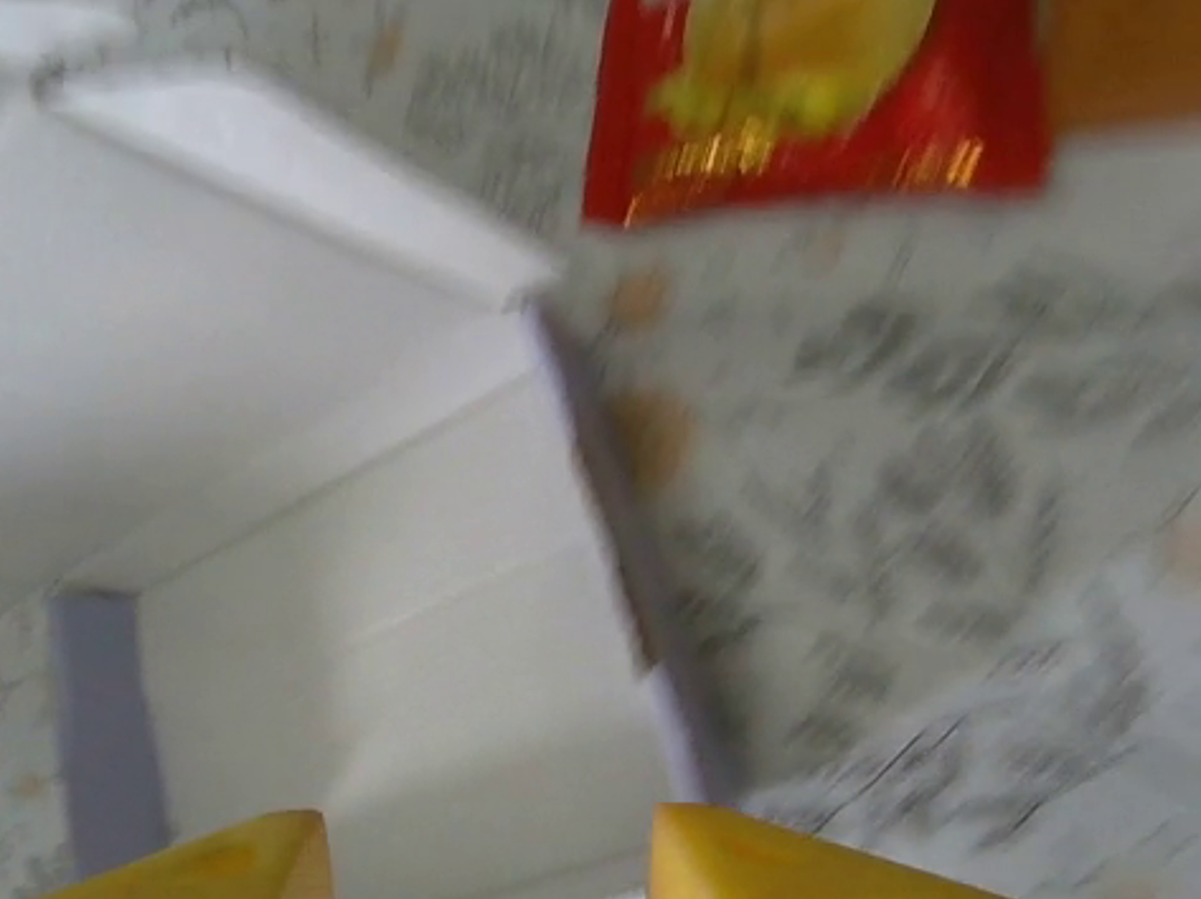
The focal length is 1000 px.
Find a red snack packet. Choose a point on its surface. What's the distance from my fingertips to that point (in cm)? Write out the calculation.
Where the fingertips would meet: at (489, 854), depth ≈ 9.3 cm
Red snack packet: at (834, 44), depth ≈ 22.5 cm
Forward = object depth − fingertip depth = 22.5 − 9.3 = 13.2 cm
Right of the fingertips ≈ 8.0 cm
Down from the fingertips ≈ -13.4 cm
Total distance = √(forward² + right² + down²) = √(13.2² + 8.0² + (-13.4)²) = 20.4 cm
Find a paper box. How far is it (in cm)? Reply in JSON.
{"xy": [16, 326], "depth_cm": 19.1}
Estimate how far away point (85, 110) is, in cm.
14.3
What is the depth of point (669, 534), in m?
0.25
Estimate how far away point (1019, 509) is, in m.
0.21
